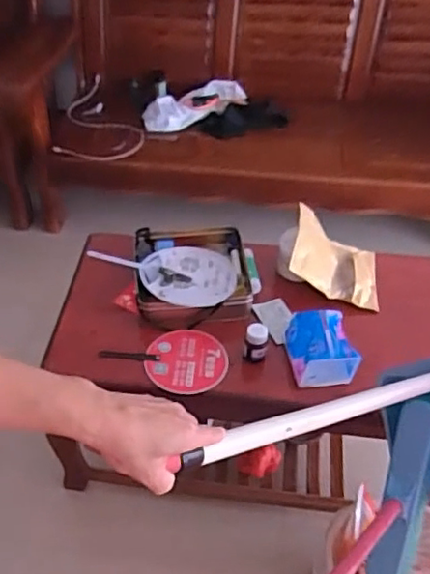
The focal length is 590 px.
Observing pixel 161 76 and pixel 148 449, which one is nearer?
pixel 148 449

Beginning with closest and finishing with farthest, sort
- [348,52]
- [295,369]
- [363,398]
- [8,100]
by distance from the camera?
[363,398] → [295,369] → [8,100] → [348,52]

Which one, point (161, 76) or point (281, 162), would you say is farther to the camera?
point (161, 76)

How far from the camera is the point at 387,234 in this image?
84.42 inches

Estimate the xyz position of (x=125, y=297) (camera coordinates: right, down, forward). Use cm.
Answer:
(-19.3, 2.5, 127.5)

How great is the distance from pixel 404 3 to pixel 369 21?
10.2 centimetres

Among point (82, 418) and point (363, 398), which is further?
point (363, 398)

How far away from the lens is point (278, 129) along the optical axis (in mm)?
2057

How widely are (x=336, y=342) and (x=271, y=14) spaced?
1.379 meters

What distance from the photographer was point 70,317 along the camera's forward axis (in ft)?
4.046

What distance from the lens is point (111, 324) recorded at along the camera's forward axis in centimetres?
123.6

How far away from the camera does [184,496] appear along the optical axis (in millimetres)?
1385

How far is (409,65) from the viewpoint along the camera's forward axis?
2157 millimetres

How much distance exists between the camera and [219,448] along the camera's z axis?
55.9 cm

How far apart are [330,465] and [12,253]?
4.696 ft

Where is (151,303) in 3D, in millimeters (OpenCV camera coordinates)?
(-127, 37, 1179)

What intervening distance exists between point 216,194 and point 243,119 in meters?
0.300

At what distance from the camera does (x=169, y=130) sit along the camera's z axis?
80.25 inches

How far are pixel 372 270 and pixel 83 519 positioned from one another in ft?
2.819

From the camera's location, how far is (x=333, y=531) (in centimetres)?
111.6

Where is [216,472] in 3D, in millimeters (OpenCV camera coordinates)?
(6, 428, 1334)

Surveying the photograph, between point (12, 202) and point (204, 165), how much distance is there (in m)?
0.714

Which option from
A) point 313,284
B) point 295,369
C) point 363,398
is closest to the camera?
point 363,398
